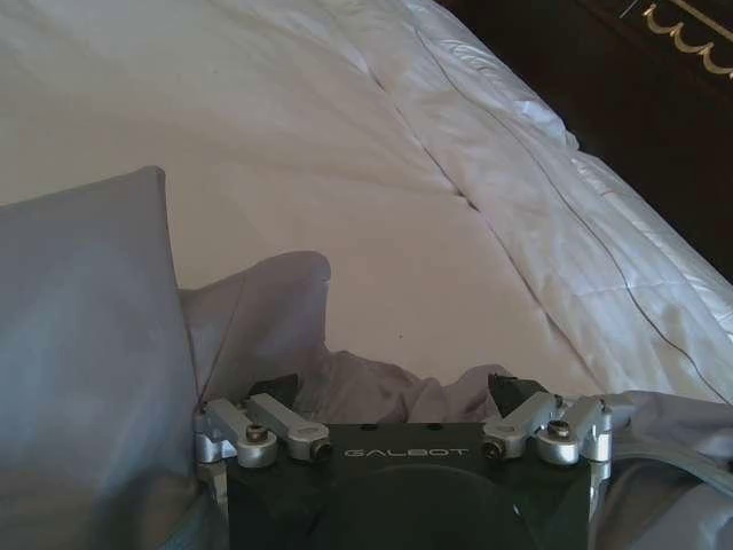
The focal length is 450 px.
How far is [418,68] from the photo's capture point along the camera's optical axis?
77.8cm

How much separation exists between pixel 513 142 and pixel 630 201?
0.590 meters

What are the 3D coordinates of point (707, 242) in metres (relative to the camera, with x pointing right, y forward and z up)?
(0.991, 1.311, 0.113)

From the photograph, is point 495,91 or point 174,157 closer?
point 174,157

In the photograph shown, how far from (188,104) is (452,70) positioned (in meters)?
0.663

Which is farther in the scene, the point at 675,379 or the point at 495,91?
the point at 495,91

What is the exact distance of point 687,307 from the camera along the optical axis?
690mm

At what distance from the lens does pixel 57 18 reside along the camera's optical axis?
34.3 cm

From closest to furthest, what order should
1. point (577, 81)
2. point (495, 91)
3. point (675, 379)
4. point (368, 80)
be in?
point (675, 379) < point (368, 80) < point (495, 91) < point (577, 81)

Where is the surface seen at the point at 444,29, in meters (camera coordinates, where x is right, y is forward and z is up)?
(0.254, 1.494, 0.839)

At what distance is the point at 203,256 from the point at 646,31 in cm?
167.0

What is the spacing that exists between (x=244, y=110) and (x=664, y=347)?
573 millimetres

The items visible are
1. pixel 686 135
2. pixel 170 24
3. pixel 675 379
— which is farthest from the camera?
pixel 686 135

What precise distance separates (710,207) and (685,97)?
1.114 feet

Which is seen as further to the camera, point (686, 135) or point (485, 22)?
point (485, 22)

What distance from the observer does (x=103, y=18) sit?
0.377 m

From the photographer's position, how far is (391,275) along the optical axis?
0.376 m

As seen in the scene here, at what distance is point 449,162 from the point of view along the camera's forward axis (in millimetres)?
639

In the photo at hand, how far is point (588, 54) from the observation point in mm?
1530

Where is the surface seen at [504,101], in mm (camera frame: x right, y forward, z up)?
(283, 937, 374)

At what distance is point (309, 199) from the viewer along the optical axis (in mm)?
379

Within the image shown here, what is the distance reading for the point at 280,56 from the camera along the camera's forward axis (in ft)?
1.773

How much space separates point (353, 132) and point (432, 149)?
175 mm
